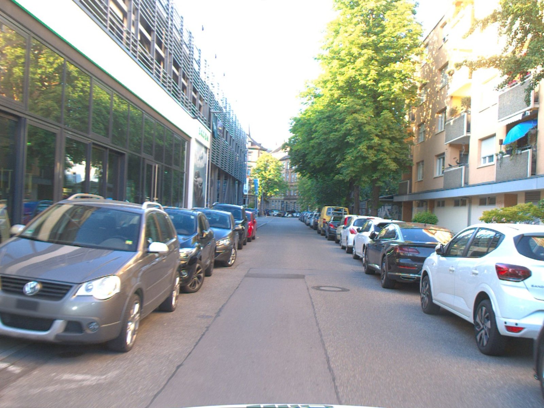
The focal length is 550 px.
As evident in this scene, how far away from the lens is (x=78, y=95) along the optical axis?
34697 millimetres

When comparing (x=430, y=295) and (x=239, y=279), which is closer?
(x=430, y=295)

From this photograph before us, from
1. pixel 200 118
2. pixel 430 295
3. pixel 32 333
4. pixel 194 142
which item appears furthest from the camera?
pixel 200 118

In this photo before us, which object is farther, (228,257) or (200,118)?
(200,118)

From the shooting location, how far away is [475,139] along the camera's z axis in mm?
29272

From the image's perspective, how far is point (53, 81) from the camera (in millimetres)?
34269

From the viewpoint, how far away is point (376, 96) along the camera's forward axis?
34475 millimetres

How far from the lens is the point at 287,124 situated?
42225 millimetres

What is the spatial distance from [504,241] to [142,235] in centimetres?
440

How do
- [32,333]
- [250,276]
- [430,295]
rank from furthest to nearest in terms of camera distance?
[250,276] > [430,295] > [32,333]

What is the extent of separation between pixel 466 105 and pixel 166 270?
27.0 m

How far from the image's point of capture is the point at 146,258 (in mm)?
6258

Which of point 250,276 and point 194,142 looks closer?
point 250,276

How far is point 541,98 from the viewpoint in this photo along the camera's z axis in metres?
21.7

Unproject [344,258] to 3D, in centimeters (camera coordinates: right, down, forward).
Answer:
(258, 185, 1968)

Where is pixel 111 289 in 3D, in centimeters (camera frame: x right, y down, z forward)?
(-162, 81, 549)

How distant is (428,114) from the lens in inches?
1547

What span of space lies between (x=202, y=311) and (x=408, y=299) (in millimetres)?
4257

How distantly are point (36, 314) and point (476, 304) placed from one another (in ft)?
16.9

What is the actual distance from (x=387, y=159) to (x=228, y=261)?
19099mm

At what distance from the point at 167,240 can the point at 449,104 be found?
98.8ft

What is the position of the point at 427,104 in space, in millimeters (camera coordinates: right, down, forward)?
(11236, -6825, 39816)

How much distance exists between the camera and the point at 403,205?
155 feet
